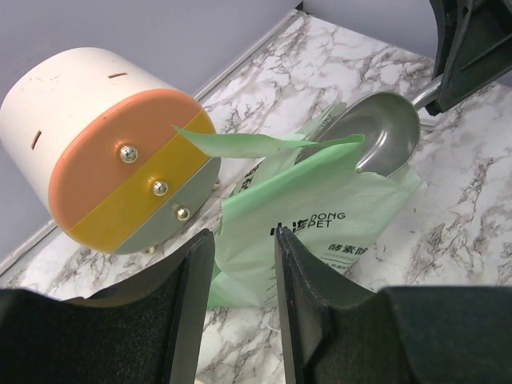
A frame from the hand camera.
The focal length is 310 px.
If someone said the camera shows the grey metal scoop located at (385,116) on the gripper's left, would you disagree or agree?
Disagree
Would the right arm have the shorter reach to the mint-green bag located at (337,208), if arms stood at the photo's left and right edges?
Yes
